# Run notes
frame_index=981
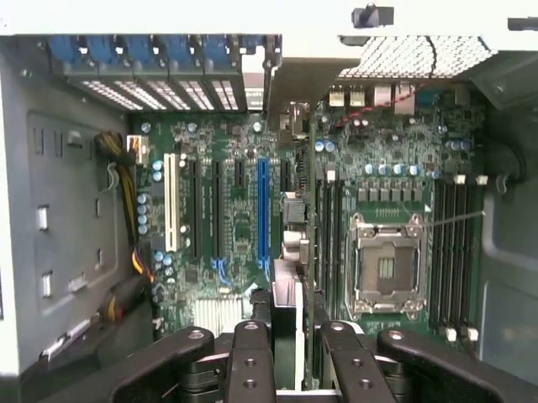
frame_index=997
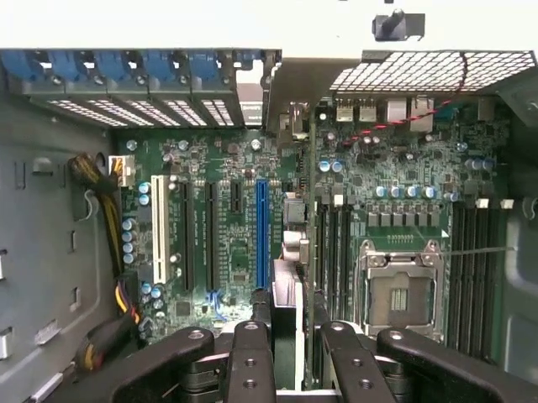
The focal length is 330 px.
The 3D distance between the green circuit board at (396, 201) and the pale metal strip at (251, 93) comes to 16.3 centimetres.
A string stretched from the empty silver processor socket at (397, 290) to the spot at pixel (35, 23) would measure 28.4 centimetres.
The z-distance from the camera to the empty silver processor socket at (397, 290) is 27.7 centimetres.
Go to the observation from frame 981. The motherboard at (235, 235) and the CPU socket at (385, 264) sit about 14.2 centimetres from each other.
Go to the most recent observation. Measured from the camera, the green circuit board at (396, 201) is 27.3 centimetres away.
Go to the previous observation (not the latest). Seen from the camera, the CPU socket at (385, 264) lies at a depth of 30.8 centimetres.
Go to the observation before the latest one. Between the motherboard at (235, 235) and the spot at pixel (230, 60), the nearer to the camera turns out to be the spot at pixel (230, 60).
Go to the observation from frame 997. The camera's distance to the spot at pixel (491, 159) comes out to 27.3 centimetres.
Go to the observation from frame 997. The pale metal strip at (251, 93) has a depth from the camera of 17.0 centimetres.
